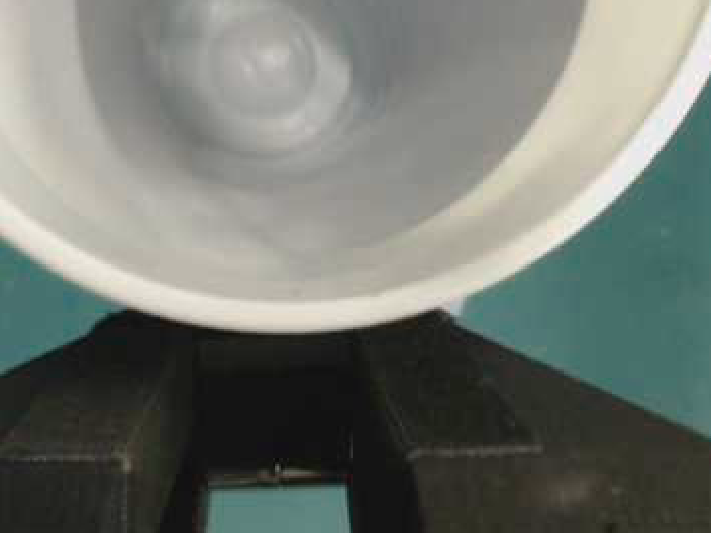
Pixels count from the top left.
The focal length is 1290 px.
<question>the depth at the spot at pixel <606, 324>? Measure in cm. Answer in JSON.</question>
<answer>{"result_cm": 24.4}</answer>
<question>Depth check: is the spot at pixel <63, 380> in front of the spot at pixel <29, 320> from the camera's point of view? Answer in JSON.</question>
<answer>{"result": true}</answer>
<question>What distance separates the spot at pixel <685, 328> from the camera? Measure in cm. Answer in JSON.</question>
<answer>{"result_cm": 24.4}</answer>
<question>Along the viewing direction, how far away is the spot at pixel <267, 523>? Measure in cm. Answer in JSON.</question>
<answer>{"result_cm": 24.8}</answer>
